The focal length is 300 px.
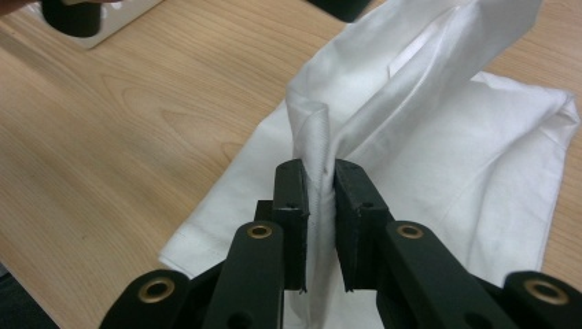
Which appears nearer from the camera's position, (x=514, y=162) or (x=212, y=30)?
(x=514, y=162)

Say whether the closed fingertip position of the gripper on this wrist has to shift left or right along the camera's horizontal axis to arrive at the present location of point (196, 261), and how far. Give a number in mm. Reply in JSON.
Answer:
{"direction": "left", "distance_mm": 61}

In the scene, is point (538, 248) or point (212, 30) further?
point (212, 30)

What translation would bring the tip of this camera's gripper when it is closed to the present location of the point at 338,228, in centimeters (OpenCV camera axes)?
(0.6, 1.3, -2.1)

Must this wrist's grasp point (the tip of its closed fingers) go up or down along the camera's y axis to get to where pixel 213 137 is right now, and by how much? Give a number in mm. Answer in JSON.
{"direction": "up", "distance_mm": 25}

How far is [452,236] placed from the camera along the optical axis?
0.169m

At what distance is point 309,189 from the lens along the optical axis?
0.318 feet

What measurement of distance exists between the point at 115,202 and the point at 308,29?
8.07 inches

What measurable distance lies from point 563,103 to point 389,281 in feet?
0.737

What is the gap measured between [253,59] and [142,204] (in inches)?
5.57

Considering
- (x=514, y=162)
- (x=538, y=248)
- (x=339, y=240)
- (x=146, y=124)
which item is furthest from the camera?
(x=146, y=124)

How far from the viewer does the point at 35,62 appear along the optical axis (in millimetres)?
253

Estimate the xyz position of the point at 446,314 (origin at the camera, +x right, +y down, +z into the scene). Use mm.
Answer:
(24, 23, 46)

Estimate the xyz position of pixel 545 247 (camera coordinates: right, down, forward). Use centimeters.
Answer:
(14.2, 4.6, 16.4)

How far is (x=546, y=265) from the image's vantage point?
16.0 cm

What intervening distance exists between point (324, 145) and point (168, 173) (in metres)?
0.128

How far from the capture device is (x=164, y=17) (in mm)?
278

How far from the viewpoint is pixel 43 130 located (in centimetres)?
21.6

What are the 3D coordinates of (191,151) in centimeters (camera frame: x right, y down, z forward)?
(-6.7, -0.9, 20.3)

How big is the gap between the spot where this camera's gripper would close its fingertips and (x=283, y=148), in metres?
0.092

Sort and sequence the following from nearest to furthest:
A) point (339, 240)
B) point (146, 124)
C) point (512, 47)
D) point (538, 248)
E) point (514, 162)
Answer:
point (339, 240)
point (538, 248)
point (514, 162)
point (146, 124)
point (512, 47)

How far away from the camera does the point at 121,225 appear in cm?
17.8

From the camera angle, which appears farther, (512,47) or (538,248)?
(512,47)

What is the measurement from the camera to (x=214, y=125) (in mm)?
213

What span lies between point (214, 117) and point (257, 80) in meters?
0.046

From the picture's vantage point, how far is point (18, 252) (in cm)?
17.2

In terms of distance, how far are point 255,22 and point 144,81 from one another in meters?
0.111
